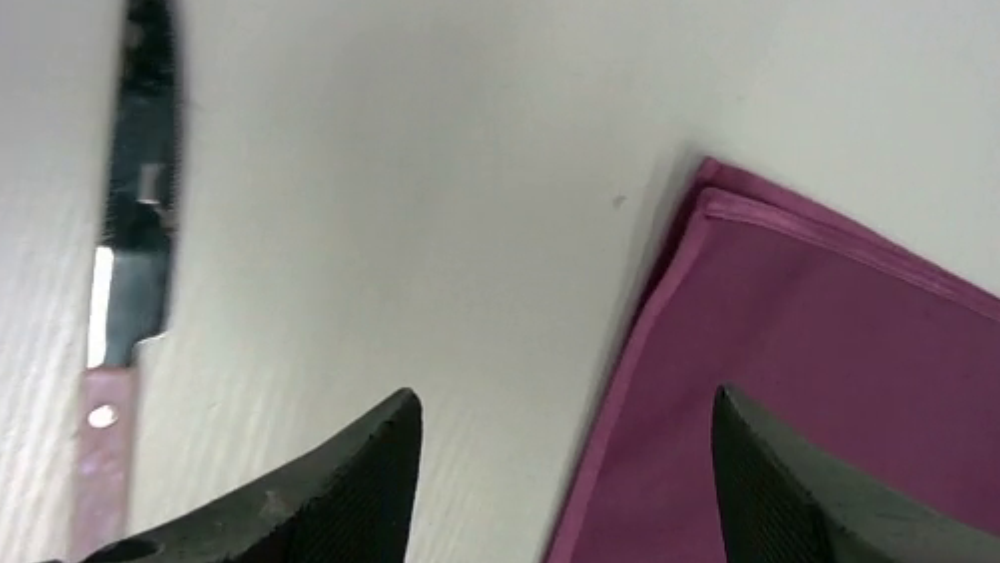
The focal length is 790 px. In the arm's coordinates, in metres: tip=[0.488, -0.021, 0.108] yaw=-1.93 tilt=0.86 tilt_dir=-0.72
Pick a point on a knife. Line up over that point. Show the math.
Knife: at (134, 160)
Spot straight below the gripper: (442, 339)
Error right in the image: about -0.080 m
Error up in the image: about 0.051 m
Image right, in the arm's axes = (cos(yaw), sin(yaw)) = (cos(-1.93), sin(-1.93)) = (-0.352, -0.936)
Image up, in the arm's axes = (-sin(yaw), cos(yaw)) = (0.936, -0.352)
Move = error right * image right + error up * image up = -0.080 * (-0.352, -0.936) + 0.051 * (0.936, -0.352) = (0.076, 0.057) m
New position = tip + move = (0.488, -0.021) + (0.076, 0.057) = (0.564, 0.036) m
Length of the move = sqrt(0.076^2 + 0.057^2) = 0.095 m
Lined up before the move (within 0.02 m)? 0.095 >= 0.02, so no
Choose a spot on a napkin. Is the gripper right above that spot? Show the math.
Napkin: at (917, 420)
Spot straight below the gripper: (442, 339)
Error right in the image: about 0.199 m
Error up in the image: about -0.045 m
Image right, in the arm's axes = (cos(yaw), sin(yaw)) = (cos(-1.93), sin(-1.93)) = (-0.352, -0.936)
Image up, in the arm's axes = (-sin(yaw), cos(yaw)) = (0.936, -0.352)
Move = error right * image right + error up * image up = 0.199 * (-0.352, -0.936) + (-0.045) * (0.936, -0.352) = (-0.112, -0.170) m
New position = tip + move = (0.488, -0.021) + (-0.112, -0.170) = (0.376, -0.191) m
Length of the move = sqrt((-0.112)^2 + (-0.170)^2) = 0.204 m
Lined up (within 0.02 m)? 0.204 >= 0.02, so no
